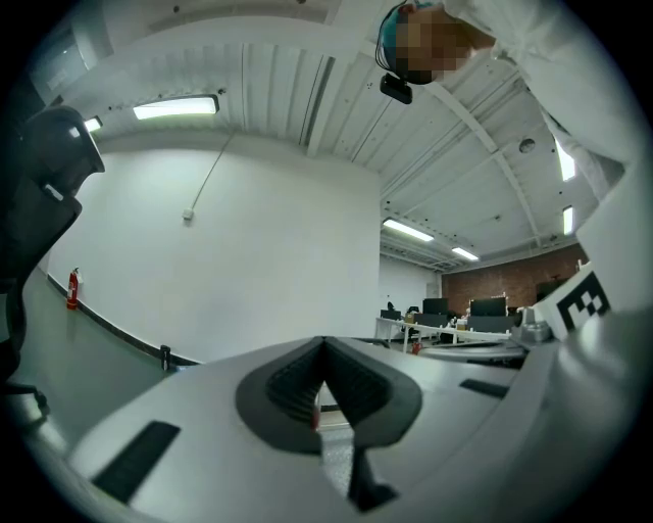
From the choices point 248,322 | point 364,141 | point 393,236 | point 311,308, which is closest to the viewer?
point 248,322

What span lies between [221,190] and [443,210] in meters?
3.286

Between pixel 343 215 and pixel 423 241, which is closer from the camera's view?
pixel 343 215

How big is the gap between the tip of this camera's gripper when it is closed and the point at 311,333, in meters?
1.224

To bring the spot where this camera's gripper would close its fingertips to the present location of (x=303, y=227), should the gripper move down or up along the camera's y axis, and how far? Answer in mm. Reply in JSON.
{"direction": "up", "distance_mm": 361}

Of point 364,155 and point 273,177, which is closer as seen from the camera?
point 273,177

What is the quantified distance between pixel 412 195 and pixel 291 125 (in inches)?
78.80

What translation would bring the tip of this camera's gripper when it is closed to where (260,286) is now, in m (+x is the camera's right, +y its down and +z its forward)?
(-0.524, 0.144, 1.036)

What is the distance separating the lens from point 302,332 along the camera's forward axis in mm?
1178

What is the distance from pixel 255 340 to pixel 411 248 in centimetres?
393.3

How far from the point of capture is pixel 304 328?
46.84 inches

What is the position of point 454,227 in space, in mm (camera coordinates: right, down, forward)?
(2733, -730, 2695)

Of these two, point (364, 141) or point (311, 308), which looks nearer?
point (311, 308)

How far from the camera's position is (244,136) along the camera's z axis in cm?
134.9

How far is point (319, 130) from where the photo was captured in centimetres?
122.5

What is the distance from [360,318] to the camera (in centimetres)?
136.7

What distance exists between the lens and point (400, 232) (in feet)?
11.099

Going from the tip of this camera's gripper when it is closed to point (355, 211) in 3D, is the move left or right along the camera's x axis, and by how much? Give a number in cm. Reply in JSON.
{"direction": "right", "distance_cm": 30.2}

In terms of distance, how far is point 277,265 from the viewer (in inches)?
47.99

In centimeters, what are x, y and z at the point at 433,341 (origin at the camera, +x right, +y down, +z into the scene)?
(317.3, 239.3, 374.5)

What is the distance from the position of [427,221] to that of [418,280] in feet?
7.938

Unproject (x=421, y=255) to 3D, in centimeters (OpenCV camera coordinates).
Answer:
(288.3, -16.7, 422.3)

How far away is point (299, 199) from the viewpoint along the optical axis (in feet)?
4.581

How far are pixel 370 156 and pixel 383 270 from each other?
122.07 inches

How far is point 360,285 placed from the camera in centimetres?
143.2

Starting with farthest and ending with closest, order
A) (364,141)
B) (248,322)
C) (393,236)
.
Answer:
(393,236) → (364,141) → (248,322)

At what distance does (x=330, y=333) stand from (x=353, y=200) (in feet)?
4.456
